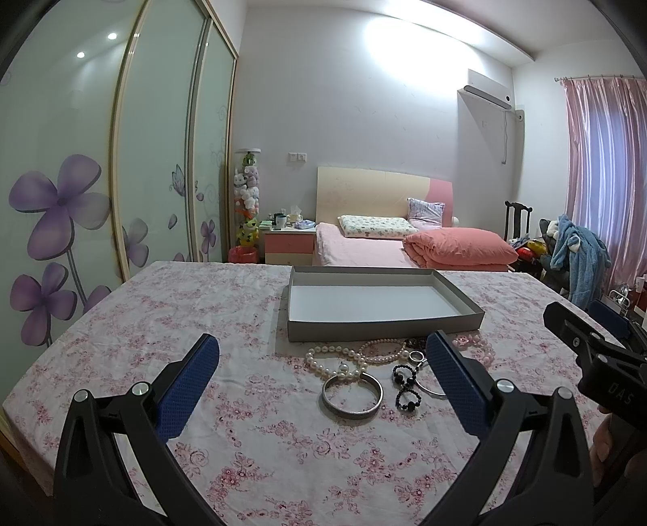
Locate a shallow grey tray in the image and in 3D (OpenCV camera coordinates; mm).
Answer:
(384, 325), at (85, 87, 332)

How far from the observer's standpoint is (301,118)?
2.106 m

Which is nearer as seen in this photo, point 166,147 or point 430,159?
point 166,147

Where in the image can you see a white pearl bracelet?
(333, 364)

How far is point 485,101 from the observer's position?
2100mm

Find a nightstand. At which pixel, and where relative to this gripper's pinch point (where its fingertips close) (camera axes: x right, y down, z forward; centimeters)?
(289,242), offset (-28.9, -21.2, 201.5)

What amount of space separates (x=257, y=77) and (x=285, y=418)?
2.683m

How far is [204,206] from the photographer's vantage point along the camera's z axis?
170.3 centimetres

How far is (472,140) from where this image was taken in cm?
226.7

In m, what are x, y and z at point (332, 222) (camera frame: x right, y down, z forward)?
(0.087, -0.388, 2.386)

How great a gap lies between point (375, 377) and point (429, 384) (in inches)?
2.71

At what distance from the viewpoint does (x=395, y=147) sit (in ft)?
7.418

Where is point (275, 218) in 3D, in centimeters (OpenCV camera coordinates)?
(-44.3, -40.9, 225.3)

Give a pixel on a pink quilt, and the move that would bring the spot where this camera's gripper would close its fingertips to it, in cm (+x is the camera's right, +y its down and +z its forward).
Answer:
(457, 247), offset (78.7, -12.9, 118.6)

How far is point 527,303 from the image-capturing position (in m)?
0.444

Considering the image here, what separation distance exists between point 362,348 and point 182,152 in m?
1.558

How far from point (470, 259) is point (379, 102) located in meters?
1.809

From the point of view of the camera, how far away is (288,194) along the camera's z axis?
2.340 meters

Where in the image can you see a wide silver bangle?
[352, 398]

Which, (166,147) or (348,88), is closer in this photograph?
(166,147)

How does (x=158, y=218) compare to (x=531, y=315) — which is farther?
(x=158, y=218)

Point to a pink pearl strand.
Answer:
(384, 352)

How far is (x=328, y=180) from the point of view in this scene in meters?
2.271
